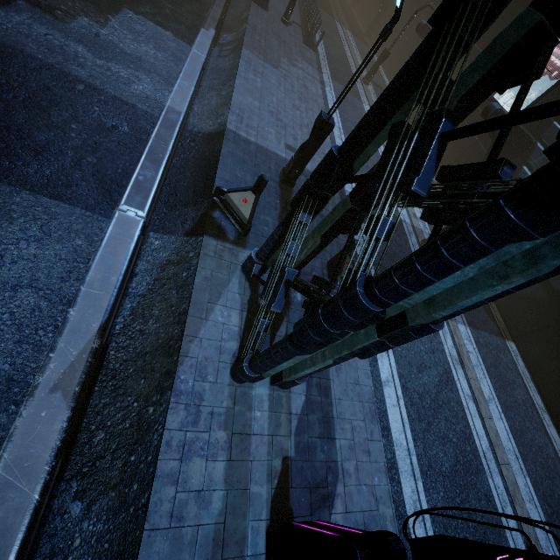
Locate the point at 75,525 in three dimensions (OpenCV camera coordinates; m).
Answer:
(-3.09, 3.72, 4.24)

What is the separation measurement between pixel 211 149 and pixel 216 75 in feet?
20.0

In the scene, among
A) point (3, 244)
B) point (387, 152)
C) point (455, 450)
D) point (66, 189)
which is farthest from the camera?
point (455, 450)

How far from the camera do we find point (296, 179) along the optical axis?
31.8 feet

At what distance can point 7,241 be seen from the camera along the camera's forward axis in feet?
18.9

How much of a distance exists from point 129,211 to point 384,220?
6.05 metres

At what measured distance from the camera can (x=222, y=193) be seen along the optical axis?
7.70 metres

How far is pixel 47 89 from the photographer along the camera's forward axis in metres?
8.13

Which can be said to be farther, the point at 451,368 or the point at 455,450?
the point at 451,368

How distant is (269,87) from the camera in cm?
1323

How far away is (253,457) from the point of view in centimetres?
510

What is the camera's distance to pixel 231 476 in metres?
4.78

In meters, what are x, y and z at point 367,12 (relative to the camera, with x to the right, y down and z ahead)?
(11.67, -35.83, 37.53)

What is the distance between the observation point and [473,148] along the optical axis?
691 inches

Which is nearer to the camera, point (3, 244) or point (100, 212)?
point (3, 244)

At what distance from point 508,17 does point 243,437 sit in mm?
28495

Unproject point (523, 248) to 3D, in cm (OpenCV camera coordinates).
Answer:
(188, -24, 216)

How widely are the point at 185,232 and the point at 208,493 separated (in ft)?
18.9

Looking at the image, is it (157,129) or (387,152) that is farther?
(157,129)

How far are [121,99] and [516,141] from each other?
716 inches

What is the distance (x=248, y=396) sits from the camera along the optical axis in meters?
5.59

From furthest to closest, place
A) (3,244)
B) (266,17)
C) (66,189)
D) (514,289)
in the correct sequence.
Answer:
1. (266,17)
2. (66,189)
3. (3,244)
4. (514,289)

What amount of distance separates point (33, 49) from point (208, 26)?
28.7ft
